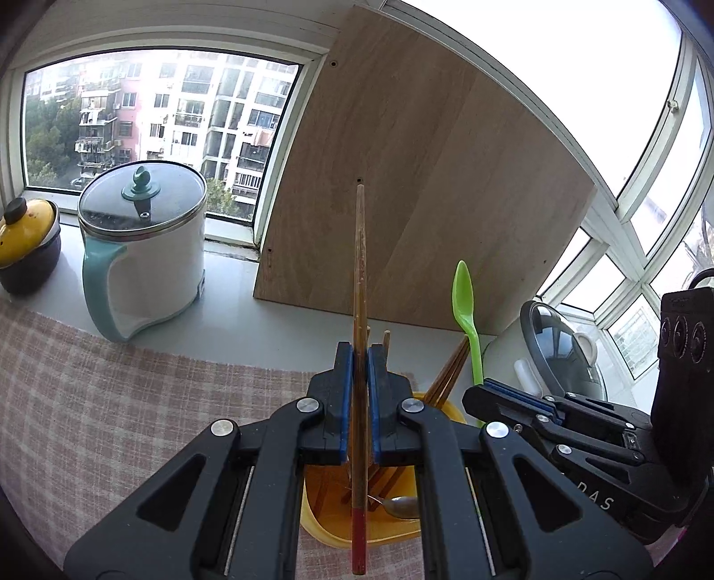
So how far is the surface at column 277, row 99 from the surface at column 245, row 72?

Best guess: 67 mm.

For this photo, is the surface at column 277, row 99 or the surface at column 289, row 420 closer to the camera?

The surface at column 289, row 420 is closer.

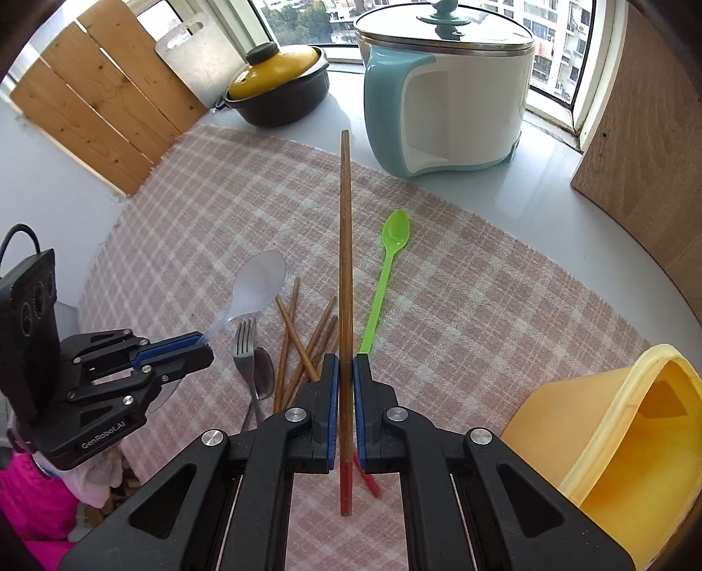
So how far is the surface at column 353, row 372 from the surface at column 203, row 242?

Best guess: 290 mm.

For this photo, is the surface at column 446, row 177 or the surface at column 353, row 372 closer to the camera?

The surface at column 353, row 372 is closer.

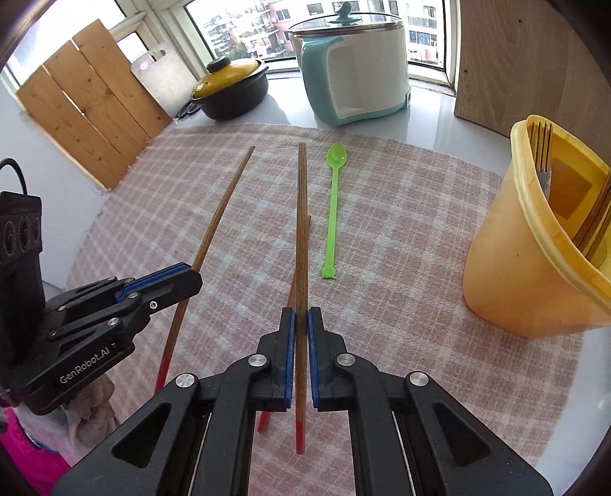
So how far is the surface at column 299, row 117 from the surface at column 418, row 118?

Best guess: 190 mm.

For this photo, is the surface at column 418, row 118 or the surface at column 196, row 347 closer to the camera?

The surface at column 196, row 347 is closer.

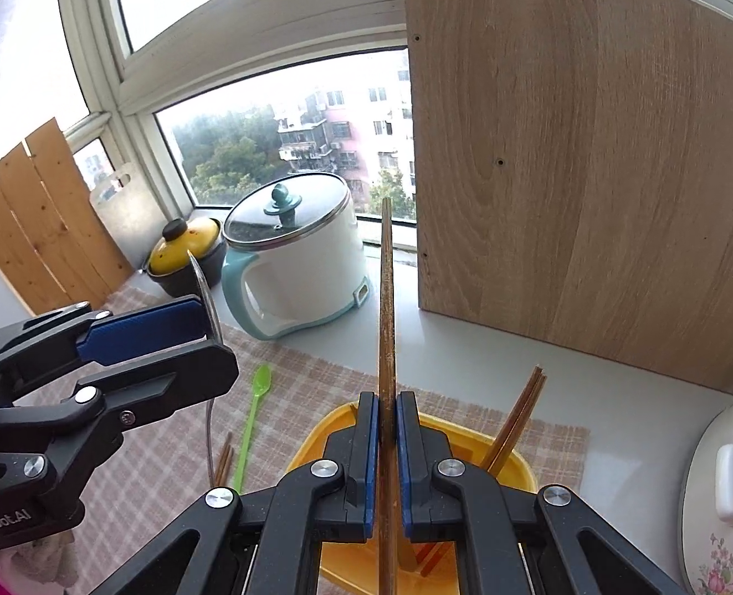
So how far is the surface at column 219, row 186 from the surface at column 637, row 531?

Best guess: 916 mm.

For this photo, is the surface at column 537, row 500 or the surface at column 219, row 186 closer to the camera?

The surface at column 537, row 500 is closer.

